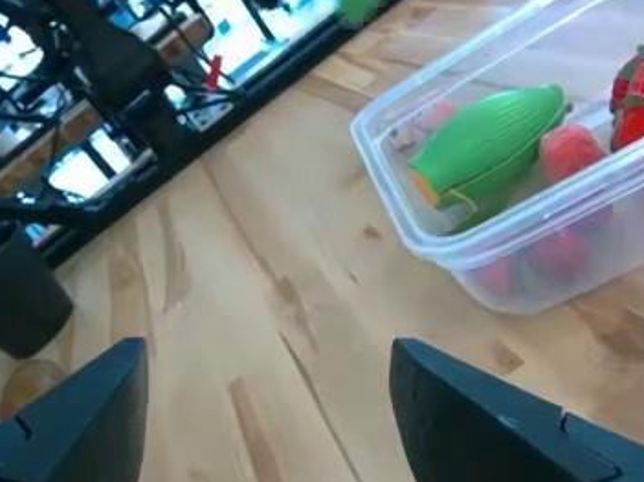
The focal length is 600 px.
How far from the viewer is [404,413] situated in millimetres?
102

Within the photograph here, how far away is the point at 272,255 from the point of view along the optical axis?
17.50 inches

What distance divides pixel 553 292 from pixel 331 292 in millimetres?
140

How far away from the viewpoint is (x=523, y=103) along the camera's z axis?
1.117 ft

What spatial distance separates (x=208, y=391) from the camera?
1.192ft

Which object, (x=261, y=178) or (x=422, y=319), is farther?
(x=261, y=178)

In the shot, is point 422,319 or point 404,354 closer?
point 404,354

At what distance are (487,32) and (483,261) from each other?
0.178 m

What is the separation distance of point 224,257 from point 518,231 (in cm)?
29.3

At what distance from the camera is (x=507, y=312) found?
291 millimetres

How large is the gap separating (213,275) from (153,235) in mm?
166

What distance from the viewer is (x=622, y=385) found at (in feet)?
0.782

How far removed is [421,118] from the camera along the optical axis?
369 mm

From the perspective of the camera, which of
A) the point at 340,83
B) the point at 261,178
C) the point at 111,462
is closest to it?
the point at 111,462

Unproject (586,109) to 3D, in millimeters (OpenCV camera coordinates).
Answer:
(153, -77, 379)

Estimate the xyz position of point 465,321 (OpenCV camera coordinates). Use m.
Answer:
(0.068, 0.039, 0.302)

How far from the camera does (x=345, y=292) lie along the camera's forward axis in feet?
1.202

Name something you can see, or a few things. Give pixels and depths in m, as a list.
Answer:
- tub (562,264): 0.254 m
